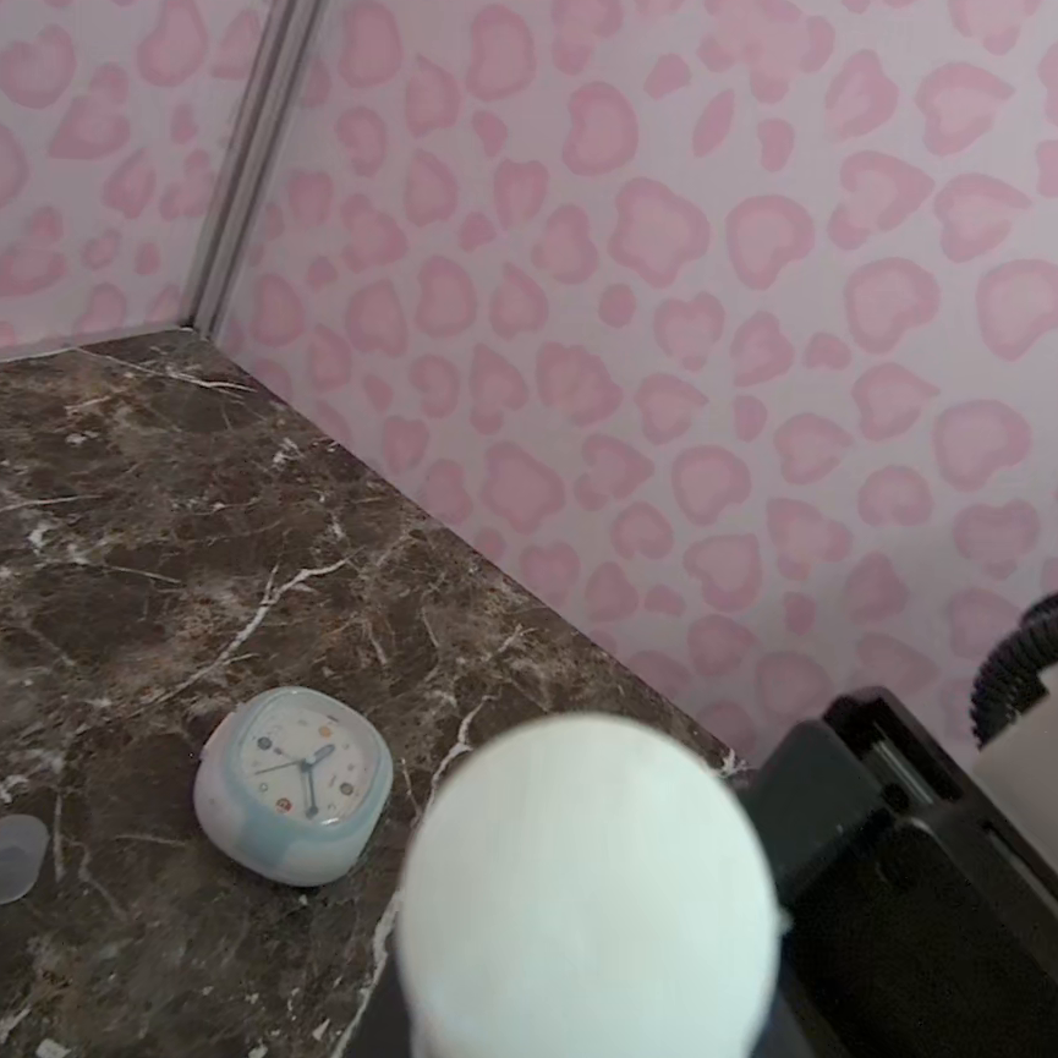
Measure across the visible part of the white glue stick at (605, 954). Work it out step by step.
Real size ~ 2.4 cm
Edge pixels: (396, 954), (778, 954)
Size in the image = 778 - 396 = 382 px
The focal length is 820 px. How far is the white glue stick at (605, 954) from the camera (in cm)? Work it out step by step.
Distance = focal length * real size / size in the image = 820 * 2.4 / 382 = 5.2 cm
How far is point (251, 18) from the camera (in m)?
0.726
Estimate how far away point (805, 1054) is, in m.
0.068
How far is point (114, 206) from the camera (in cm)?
70.5
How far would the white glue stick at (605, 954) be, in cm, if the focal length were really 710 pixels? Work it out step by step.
Distance = focal length * real size / size in the image = 710 * 2.4 / 382 = 4.5 cm
